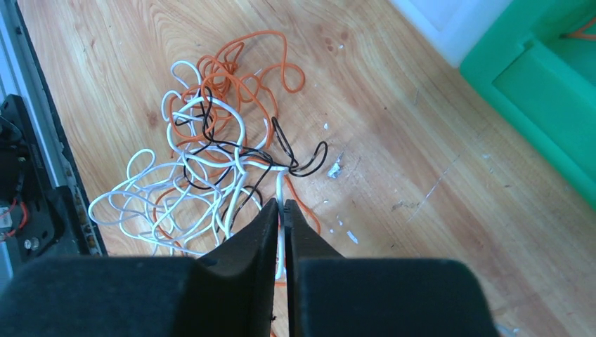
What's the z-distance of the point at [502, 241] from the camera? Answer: It's 14.8cm away.
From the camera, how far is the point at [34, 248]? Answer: About 32.0cm.
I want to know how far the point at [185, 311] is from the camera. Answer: It's 3.2cm away.
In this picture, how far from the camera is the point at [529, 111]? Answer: 11.5cm, roughly.
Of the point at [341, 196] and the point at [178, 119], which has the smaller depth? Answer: It's the point at [341, 196].
